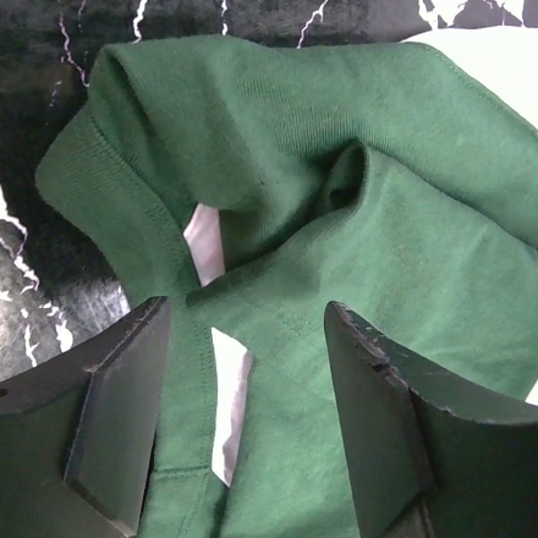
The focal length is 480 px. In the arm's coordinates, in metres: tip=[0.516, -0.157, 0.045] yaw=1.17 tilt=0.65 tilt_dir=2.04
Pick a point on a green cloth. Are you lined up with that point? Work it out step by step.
Green cloth: at (375, 184)
Going straight down, the gripper lands at: (240, 303)
Gap right in the image ≈ 0.040 m
Gap up in the image ≈ 0.038 m
Image right, in the arm's axes = (cos(yaw), sin(yaw)) = (cos(1.17), sin(1.17)) = (0.390, 0.921)
Image up, in the arm's axes = (-sin(yaw), cos(yaw)) = (-0.921, 0.390)
Move = gap right × image right + gap up × image up = 0.040 × (0.390, 0.921) + 0.038 × (-0.921, 0.390) = (-0.019, 0.052) m
Goal = tip + move = (0.516, -0.157) + (-0.019, 0.052) = (0.497, -0.105) m
Distance to move = √((-0.019)² + 0.052²) = 0.055 m
Lined up (within 0.02 m)? 0.055 ≥ 0.02, so no
